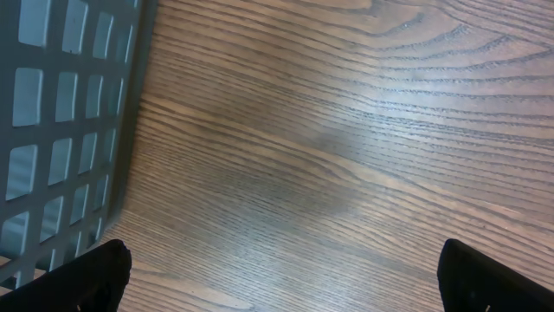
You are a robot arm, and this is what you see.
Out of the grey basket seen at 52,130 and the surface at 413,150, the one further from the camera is the surface at 413,150.
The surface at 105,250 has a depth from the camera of 3 in.
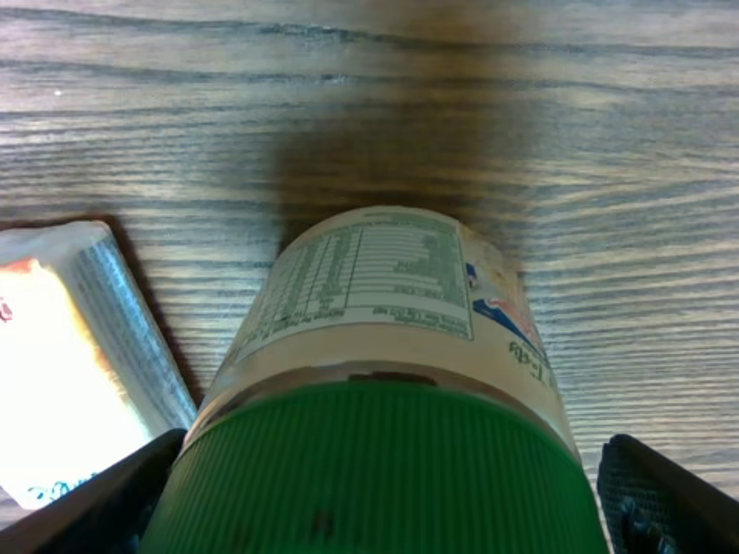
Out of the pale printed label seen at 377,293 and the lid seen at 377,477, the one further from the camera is the pale printed label.
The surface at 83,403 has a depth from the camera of 5 in.
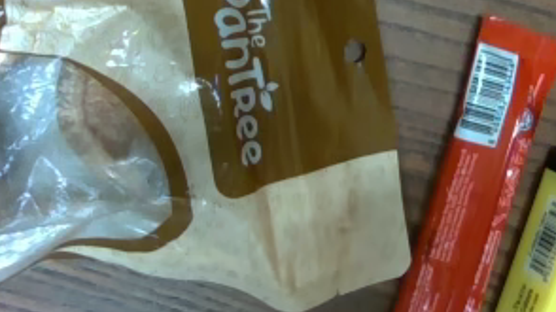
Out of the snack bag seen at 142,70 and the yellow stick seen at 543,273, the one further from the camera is the yellow stick.
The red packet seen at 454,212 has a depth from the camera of 8 in.
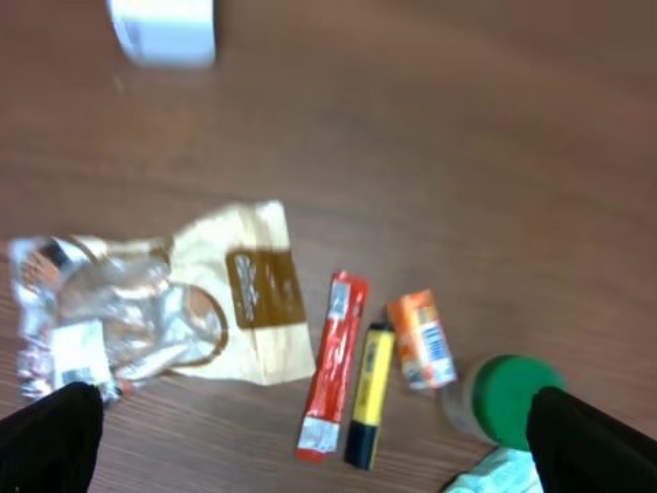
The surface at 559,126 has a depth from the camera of 19 in.
